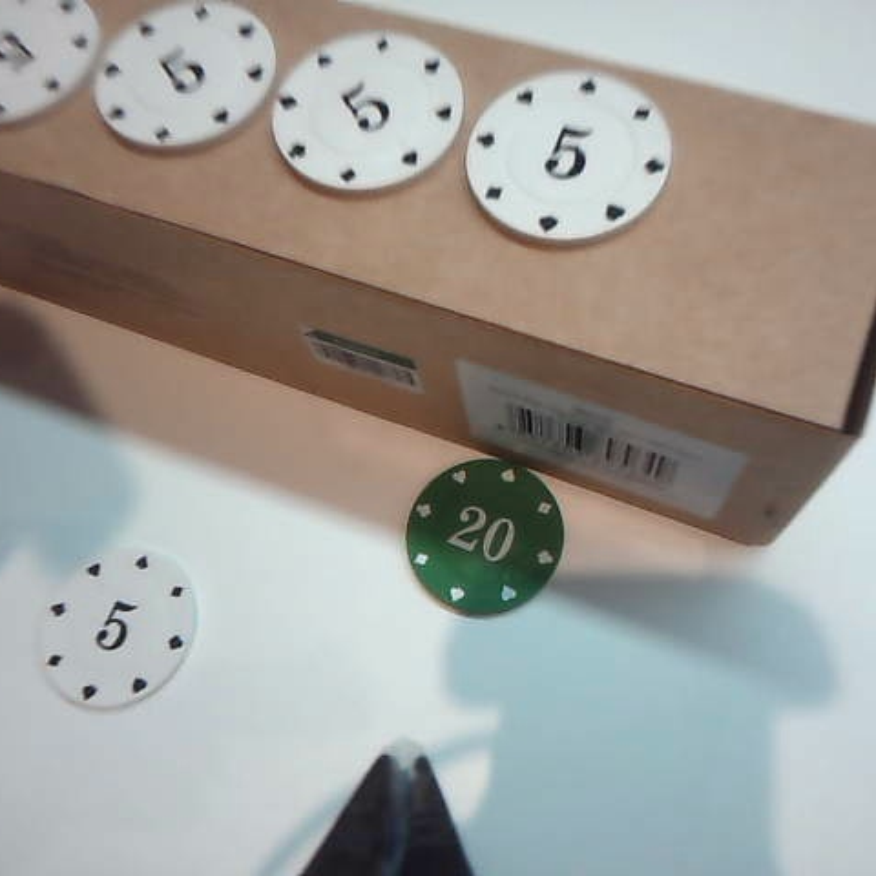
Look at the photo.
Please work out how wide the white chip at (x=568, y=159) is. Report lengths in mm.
38 mm.
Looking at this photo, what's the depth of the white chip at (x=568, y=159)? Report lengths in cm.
15.6 cm.
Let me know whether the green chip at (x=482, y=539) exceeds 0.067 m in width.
No.
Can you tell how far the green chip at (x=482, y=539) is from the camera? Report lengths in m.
0.202 m.
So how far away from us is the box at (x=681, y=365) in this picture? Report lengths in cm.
14.2 cm.
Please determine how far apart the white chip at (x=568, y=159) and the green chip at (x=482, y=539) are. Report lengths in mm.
92 mm.
